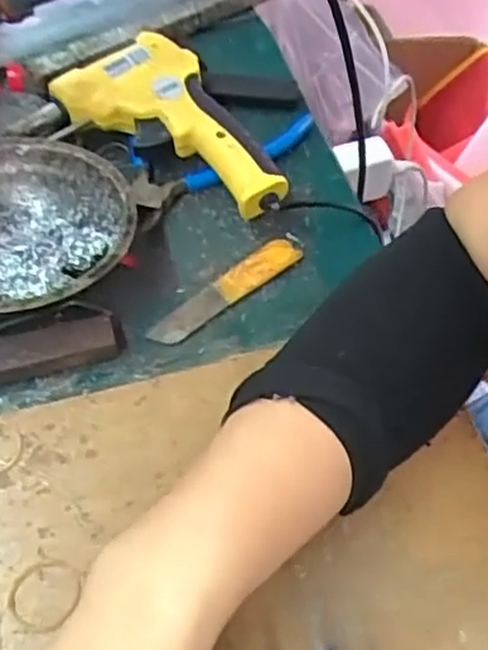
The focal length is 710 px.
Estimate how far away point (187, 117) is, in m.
0.423
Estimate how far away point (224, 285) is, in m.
0.396
